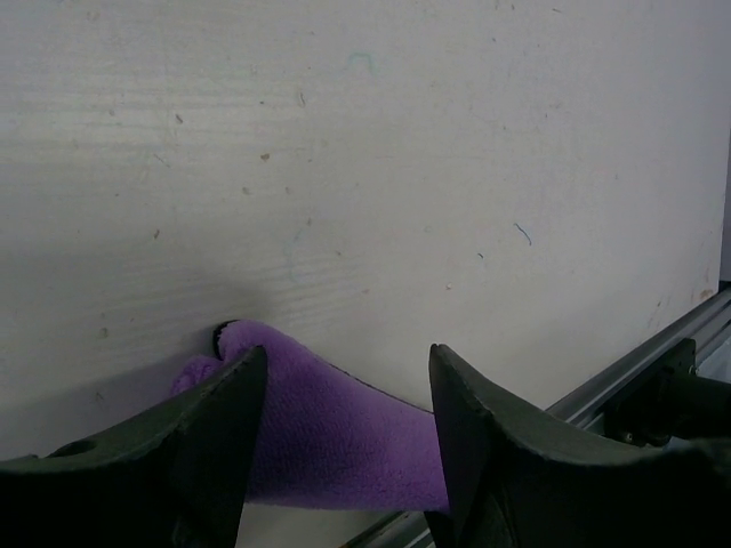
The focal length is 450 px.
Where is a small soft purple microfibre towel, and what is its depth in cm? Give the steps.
Position in the image: (340, 445)
Opposite edges: (279, 504), (349, 376)
Size in the image = sqrt((349 - 279)^2 + (504 - 376)^2) = 146 px
Actual size: about 4.9 cm
Depth = focal length * actual size / size in the image = 450 * 4.9 / 146 = 15.1 cm
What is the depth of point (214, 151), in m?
0.159
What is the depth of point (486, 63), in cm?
24.5
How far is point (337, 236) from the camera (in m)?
0.196
